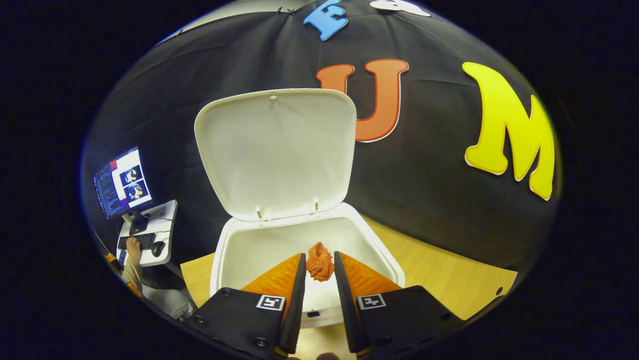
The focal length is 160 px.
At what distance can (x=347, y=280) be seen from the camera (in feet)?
0.301

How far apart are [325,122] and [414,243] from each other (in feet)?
1.737

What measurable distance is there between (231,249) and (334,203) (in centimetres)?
18.6

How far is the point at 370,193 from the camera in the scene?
1.569ft

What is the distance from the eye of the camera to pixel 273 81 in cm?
51.3

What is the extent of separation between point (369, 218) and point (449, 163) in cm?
37.2

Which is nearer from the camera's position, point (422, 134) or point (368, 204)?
point (422, 134)

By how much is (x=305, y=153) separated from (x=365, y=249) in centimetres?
17.3

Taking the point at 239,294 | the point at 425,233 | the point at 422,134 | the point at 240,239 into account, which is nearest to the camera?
the point at 239,294

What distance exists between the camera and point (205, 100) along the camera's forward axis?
0.497m

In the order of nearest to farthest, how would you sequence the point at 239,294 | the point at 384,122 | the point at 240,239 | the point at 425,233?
the point at 239,294, the point at 240,239, the point at 384,122, the point at 425,233

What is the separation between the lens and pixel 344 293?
77 millimetres

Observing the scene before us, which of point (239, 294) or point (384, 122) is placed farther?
point (384, 122)

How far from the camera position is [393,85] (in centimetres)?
30.2

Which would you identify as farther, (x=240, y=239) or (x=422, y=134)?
(x=422, y=134)

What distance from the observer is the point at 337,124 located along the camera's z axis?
184 millimetres

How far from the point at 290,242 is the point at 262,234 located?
58 millimetres

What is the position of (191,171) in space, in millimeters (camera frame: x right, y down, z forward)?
(-695, -86, 655)

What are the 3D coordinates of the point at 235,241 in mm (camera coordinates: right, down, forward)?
(-136, 102, 217)

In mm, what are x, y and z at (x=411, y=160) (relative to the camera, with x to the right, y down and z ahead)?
(231, -71, 351)

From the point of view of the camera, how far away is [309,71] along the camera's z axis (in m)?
0.453

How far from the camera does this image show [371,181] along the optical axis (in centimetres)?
45.9

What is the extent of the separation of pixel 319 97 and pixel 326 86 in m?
0.383
